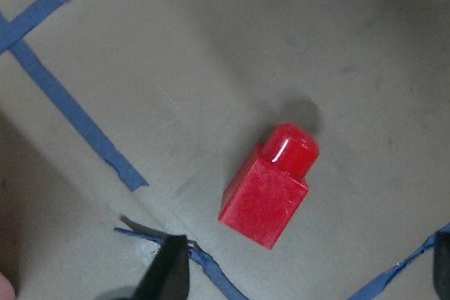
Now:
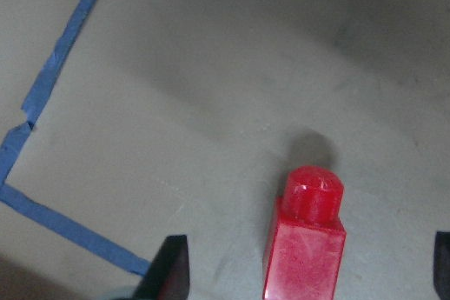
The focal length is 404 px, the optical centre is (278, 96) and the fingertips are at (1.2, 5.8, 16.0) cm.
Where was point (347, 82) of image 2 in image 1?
[354, 68]
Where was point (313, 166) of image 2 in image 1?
[299, 127]
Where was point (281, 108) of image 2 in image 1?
[290, 69]
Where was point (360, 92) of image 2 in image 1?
[361, 81]
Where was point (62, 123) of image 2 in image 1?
[95, 6]
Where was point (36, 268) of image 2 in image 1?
[20, 125]
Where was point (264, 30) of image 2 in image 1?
out of view
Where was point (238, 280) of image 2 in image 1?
[196, 202]
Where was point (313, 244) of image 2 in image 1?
[278, 189]
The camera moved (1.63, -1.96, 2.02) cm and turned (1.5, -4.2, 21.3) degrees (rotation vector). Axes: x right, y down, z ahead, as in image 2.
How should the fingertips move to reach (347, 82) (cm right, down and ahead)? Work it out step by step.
In image 1: (354, 68)
Lens distortion: small
Corrected for the turn = (354, 68) rotated by (-1.5, 4.2, -21.3) degrees = (371, 47)
Disparity in y = 47 − 82 = -35 px
Pixels from centre = 47 − 96 = -49 px
Depth = (focal length × move down − pixels from centre × move ahead) ÷ disparity = (404 × (-1.96) − (-49) × 2.02) ÷ (-35) = (-791.84 − (-98.98)) ÷ (-35) = -692.86 ÷ (-35) = 19.8 cm
Right of the camera = (x − centre x) × depth ÷ focal length = (347 − 278) × 19.8 ÷ 404 = 3.4 cm
Down from the camera = (y − centre y) × depth ÷ focal length = (82 − 96) × 19.8 ÷ 404 = -0.7 cm
Offset = (right, down, depth) − fingertips = (3.4, -0.7, 19.8) − (1.2, 5.8, 16.0) = (2.2, -6.5, 3.8) cm
If I closed now, would that point be between the fingertips? no
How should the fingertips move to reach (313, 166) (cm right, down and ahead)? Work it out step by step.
In image 1: (299, 127)
Lens distortion: small
Corrected for the turn = (299, 127) rotated by (-1.5, 4.2, -21.3) degrees = (340, 122)
Disparity in y = 122 − 166 = -44 px
Pixels from centre = 122 − 96 = 26 px
Depth = (focal length × move down − pixels from centre × move ahead) ÷ disparity = (404 × (-1.96) − 26 × 2.02) ÷ (-44) = (-791.84 − 52.52) ÷ (-44) = -844.36 ÷ (-44) = 19.2 cm
Right of the camera = (x − centre x) × depth ÷ focal length = (313 − 278) × 19.2 ÷ 404 = 1.7 cm
Down from the camera = (y − centre y) × depth ÷ focal length = (166 − 96) × 19.2 ÷ 404 = 3.3 cm
Offset = (right, down, depth) − fingertips = (1.7, 3.3, 19.2) − (1.2, 5.8, 16.0) = (0.5, -2.5, 3.2) cm
If I closed now, would that point be between the fingertips? no
